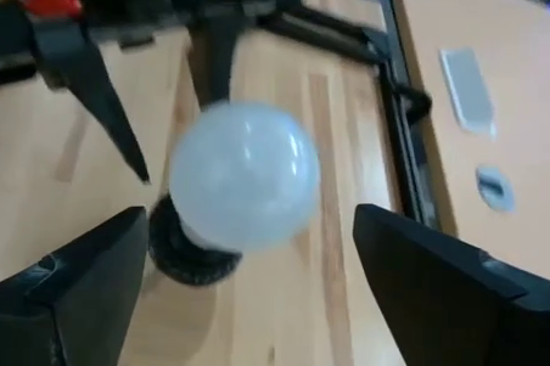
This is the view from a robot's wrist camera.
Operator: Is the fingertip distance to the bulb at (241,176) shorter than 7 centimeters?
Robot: yep
